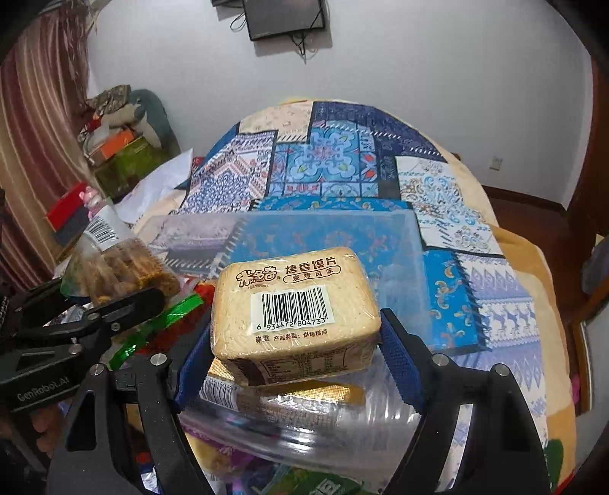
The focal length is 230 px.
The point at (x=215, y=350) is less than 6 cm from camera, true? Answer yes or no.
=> no
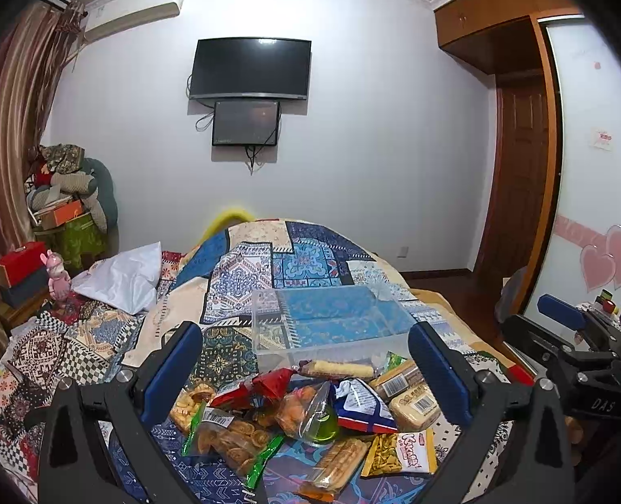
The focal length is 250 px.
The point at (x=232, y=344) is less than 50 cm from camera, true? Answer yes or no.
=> yes
